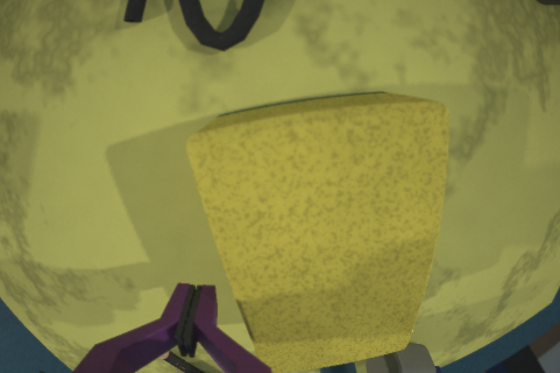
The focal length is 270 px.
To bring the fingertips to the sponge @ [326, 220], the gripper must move 0.041 m to the right, 0.044 m up and 0.018 m back.
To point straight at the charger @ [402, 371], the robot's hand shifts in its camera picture down.
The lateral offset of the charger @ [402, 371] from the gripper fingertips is 0.107 m to the right.
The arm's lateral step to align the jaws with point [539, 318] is 0.351 m to the right.
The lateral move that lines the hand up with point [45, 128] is 0.071 m to the left.
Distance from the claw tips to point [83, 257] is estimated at 0.073 m.
